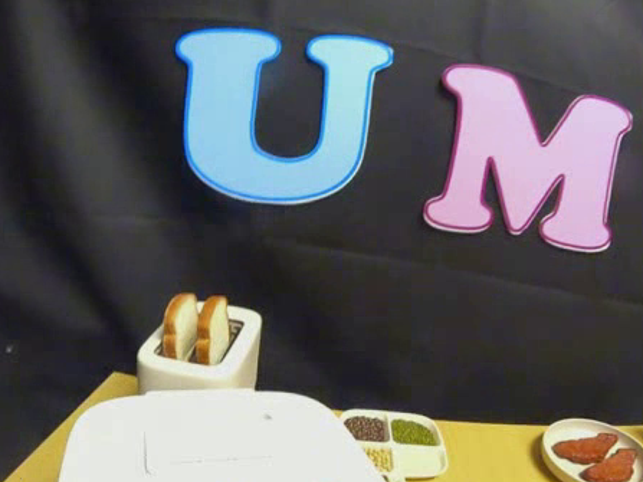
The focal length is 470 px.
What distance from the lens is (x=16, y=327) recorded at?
0.690 metres

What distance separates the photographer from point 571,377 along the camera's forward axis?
0.753 metres

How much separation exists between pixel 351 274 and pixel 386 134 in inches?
9.94

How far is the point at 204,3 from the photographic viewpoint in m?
0.637

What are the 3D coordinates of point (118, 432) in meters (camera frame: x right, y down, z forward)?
(-0.172, 0.183, 0.334)

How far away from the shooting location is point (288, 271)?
0.720m

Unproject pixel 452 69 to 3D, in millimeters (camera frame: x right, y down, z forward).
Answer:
(210, -311, 667)

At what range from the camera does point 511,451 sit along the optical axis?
1.971ft

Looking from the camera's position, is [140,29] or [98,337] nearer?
[140,29]

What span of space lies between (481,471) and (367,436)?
178 mm

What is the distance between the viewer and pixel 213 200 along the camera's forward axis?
0.701 meters

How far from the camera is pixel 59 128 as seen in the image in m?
0.640

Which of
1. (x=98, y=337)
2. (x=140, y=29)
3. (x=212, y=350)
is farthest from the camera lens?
(x=98, y=337)

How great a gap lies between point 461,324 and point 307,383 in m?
0.286

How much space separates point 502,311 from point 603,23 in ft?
2.066

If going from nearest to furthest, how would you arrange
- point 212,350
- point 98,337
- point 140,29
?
point 212,350 < point 140,29 < point 98,337

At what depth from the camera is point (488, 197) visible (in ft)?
2.311

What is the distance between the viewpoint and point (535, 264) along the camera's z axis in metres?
0.722

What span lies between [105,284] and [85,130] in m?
0.292

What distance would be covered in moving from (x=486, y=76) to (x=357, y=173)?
11.12 inches

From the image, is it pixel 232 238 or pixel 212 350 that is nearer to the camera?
pixel 212 350

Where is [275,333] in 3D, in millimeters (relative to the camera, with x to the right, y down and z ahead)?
(-74, 170, 735)
